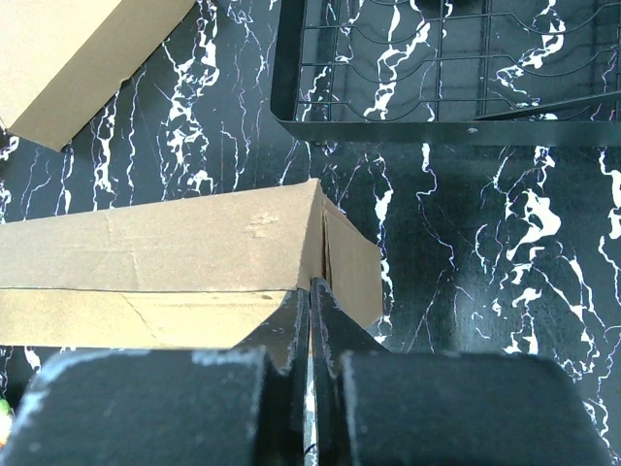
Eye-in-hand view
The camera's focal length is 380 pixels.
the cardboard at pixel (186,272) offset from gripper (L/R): 5.2cm left.
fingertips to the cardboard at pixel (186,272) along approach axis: 1.0cm.
